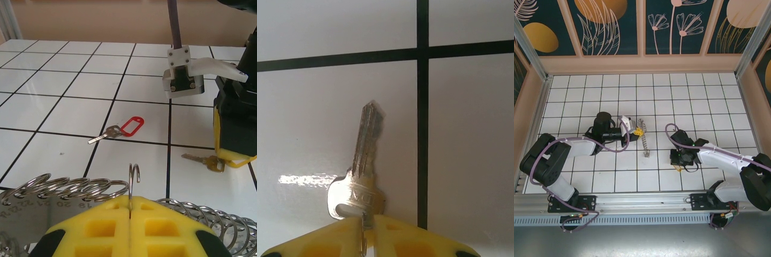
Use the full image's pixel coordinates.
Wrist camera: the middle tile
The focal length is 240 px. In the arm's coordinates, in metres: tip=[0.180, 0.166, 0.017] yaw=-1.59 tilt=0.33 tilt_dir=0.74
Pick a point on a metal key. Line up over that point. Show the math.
Metal key: pixel (363, 167)
Spot straight below the gripper: (371, 216)
Offset right in the picture ≈ -0.003 m
Offset up in the picture ≈ 0.022 m
Picture right, in the arm's axes = (cos(yaw), sin(yaw)) = (cos(-1.59), sin(-1.59)) = (-0.019, -1.000)
Picture up, in the arm's axes = (-sin(yaw), cos(yaw)) = (1.000, -0.019)
Move = offset right × picture right + offset up × picture up = -0.003 × (-0.019, -1.000) + 0.022 × (1.000, -0.019) = (0.022, 0.003) m
Goal = tip + move = (0.180, 0.166) + (0.022, 0.003) = (0.202, 0.169) m
Length of the move = √(0.022² + 0.003²) = 0.022 m
Lined up already (within 0.02 m)? 0.022 ≥ 0.02, so no
